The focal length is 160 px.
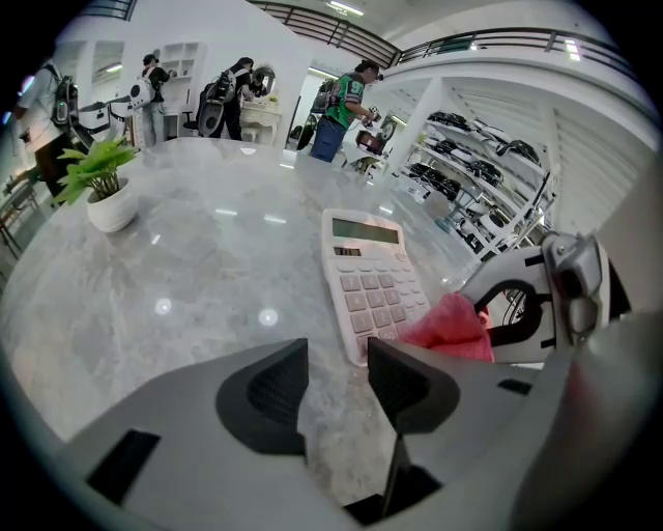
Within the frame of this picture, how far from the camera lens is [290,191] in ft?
0.830

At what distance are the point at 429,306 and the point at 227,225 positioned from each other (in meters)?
0.251

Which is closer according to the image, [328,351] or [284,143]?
[328,351]

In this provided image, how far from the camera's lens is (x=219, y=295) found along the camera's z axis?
10.5cm

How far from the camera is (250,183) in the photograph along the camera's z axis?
0.226 metres

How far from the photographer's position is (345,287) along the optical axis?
5.15 inches

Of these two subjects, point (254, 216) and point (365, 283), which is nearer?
point (365, 283)

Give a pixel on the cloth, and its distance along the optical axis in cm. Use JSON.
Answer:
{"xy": [452, 326], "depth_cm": 9.4}

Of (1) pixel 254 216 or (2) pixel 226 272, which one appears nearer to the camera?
(2) pixel 226 272

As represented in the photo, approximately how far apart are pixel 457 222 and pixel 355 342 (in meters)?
1.817

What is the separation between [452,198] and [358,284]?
209.5 cm

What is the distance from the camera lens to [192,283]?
10.0cm

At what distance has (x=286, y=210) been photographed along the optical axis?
0.693ft

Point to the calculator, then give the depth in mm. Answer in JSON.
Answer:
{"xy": [372, 279], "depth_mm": 147}

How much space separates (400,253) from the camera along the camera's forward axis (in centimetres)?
19.3

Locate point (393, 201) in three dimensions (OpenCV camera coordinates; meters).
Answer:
(0.182, -0.196, 0.457)

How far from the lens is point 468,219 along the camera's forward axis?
129.5cm

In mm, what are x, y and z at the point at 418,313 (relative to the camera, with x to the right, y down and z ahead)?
(88, 53, 151)
